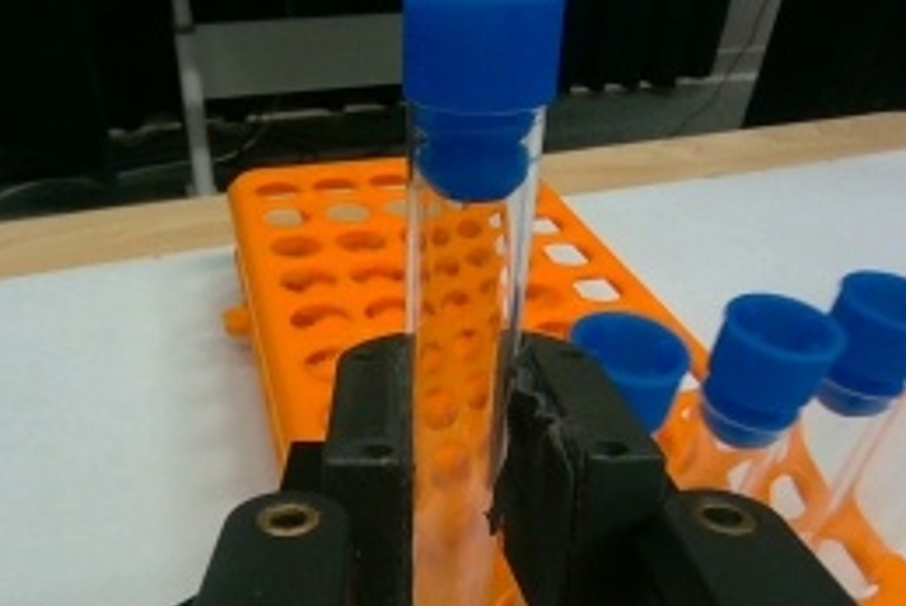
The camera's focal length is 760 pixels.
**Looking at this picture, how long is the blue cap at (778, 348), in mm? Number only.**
22

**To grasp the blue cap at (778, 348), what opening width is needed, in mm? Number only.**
14

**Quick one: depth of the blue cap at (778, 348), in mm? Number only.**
103

